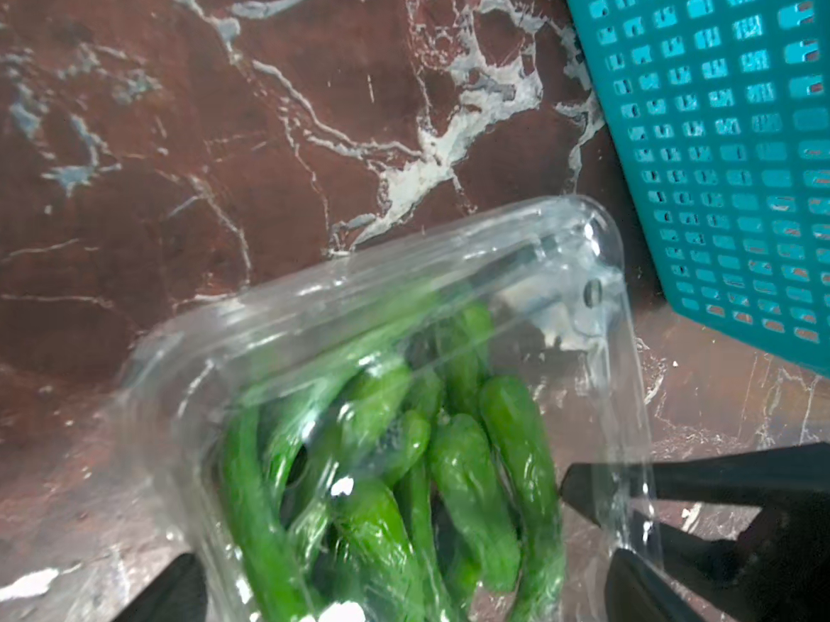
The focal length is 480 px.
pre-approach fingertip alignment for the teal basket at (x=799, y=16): 5 in to the right / 4 in up
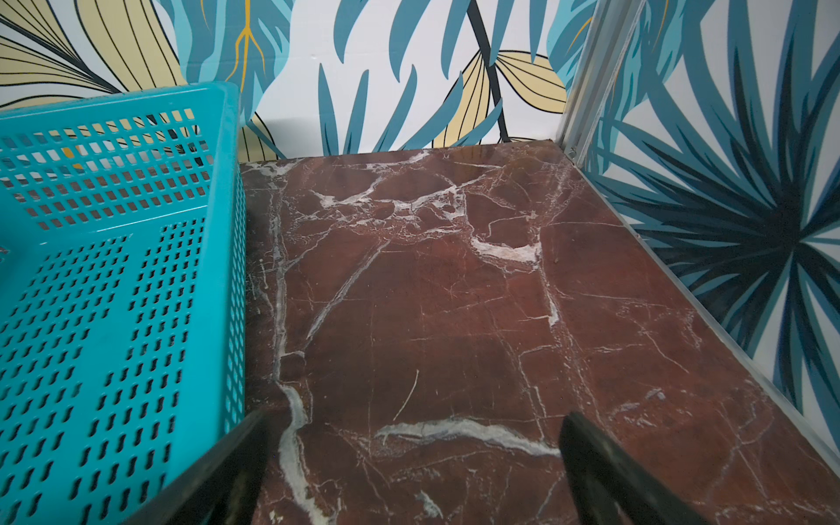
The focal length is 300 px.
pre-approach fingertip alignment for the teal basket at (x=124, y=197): 11 in to the left / 0 in up
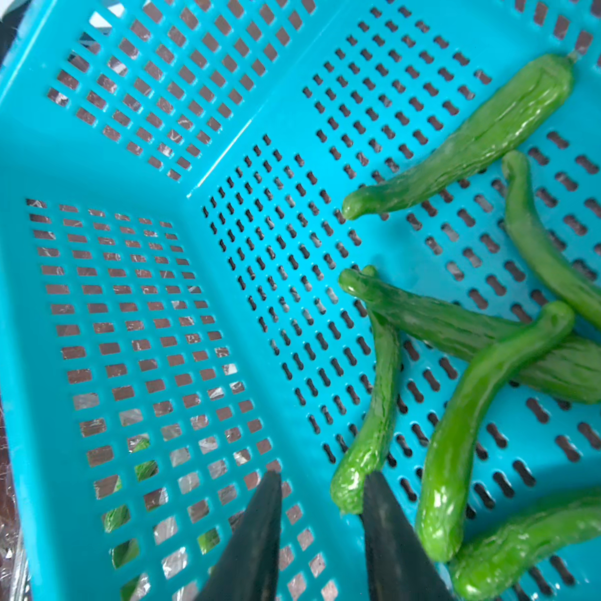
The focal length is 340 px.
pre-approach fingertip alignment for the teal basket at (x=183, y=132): 3 in to the left / 3 in up
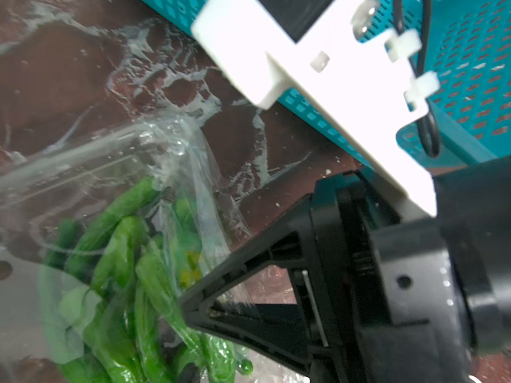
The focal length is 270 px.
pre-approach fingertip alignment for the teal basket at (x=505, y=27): 8 in to the right / 5 in up
